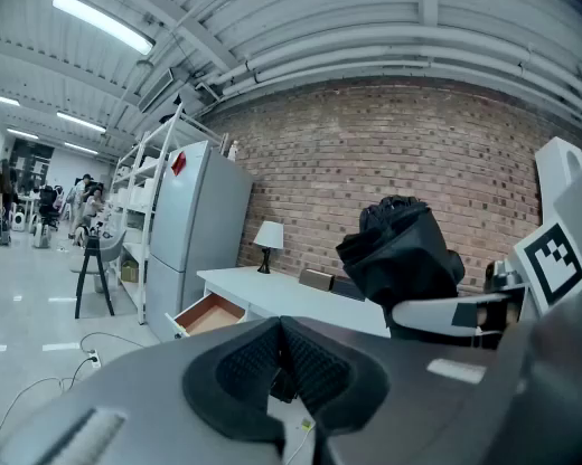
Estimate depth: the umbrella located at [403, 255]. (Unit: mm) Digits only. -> 114
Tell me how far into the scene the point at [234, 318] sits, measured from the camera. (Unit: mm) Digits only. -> 859
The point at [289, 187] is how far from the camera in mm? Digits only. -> 1353
